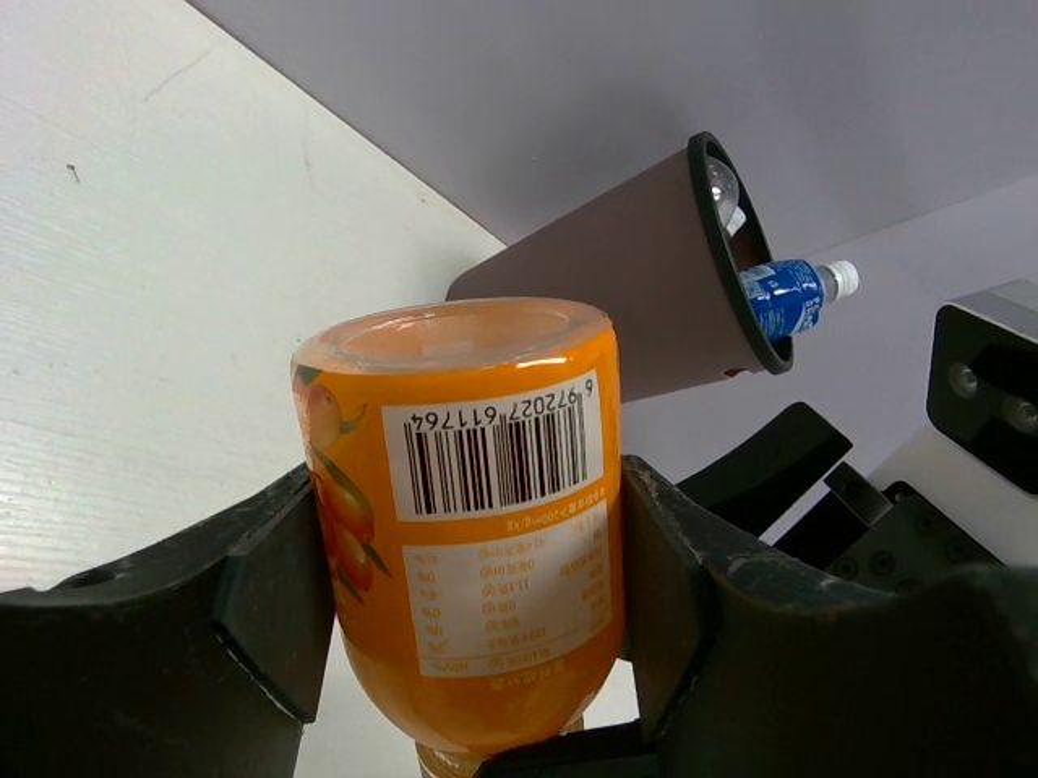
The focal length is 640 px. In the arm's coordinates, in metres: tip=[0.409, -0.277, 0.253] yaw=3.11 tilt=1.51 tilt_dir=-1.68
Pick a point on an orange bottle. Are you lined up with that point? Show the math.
Orange bottle: at (471, 375)
Going straight down, the gripper lands at: (29, 609)
Offset right in the image ≈ -0.046 m (measured in the arm's xy plane; from this camera angle, the point appears right of the landing spot)
Offset up in the image ≈ -0.012 m (measured in the arm's xy plane; from this camera angle, the point appears above the landing spot)
Image right, in the arm's axes = (cos(yaw), sin(yaw)) = (cos(3.11), sin(3.11)) = (-1.000, 0.032)
Image up, in the arm's axes = (-sin(yaw), cos(yaw)) = (-0.032, -1.000)
Move = offset right * image right + offset up * image up = -0.046 * (-1.000, 0.032) + (-0.012) * (-0.032, -1.000) = (0.046, 0.011) m
Target = tip + move = (0.409, -0.277) + (0.046, 0.011) = (0.455, -0.266) m
Distance to move = sqrt(0.046^2 + 0.011^2) = 0.047 m
Lined up (within 0.02 m)? 0.047 >= 0.02, so no
